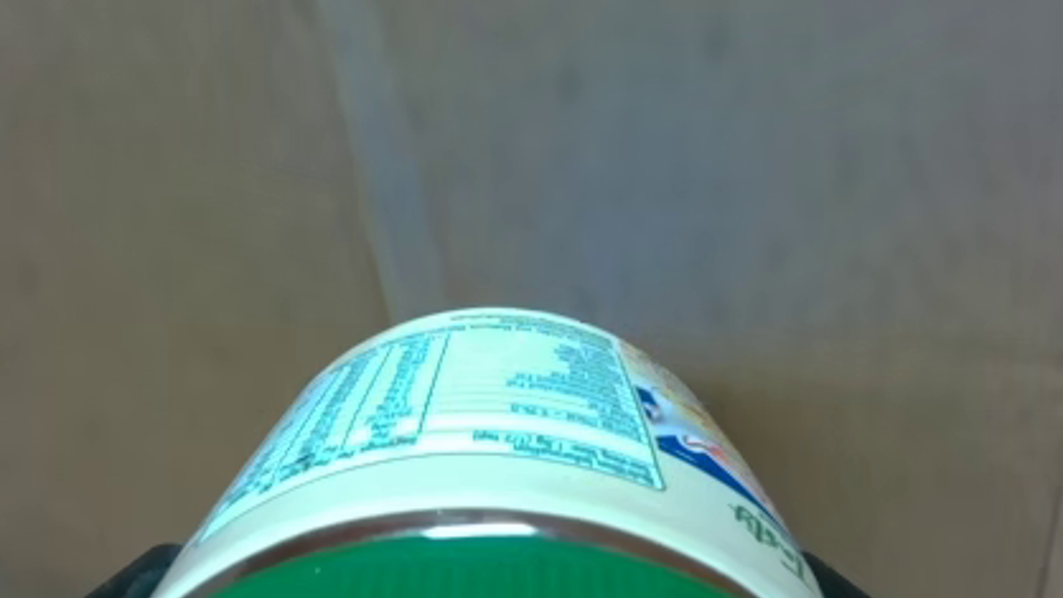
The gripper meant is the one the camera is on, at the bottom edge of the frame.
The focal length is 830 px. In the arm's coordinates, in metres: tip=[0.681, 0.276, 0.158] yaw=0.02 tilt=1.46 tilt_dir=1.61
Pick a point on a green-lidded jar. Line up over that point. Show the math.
Green-lidded jar: at (530, 589)
Where the gripper would land: (489, 592)
Error right in the picture ≈ 0.009 m
Error up in the picture ≈ -0.021 m
Picture right, in the arm's axes = (cos(yaw), sin(yaw)) = (cos(0.02), sin(0.02)) = (1.000, 0.020)
Picture up, in the arm's axes = (-sin(yaw), cos(yaw)) = (-0.020, 1.000)
Move = error right × picture right + error up × picture up = 0.009 × (1.000, 0.020) + (-0.021) × (-0.020, 1.000) = (0.009, -0.021) m
Target = tip + move = (0.681, 0.276) + (0.009, -0.021) = (0.690, 0.255) m
Distance to move = √(0.009² + (-0.021)²) = 0.023 m
Lined up before the move (within 0.02 m)? 0.023 ≥ 0.02, so no
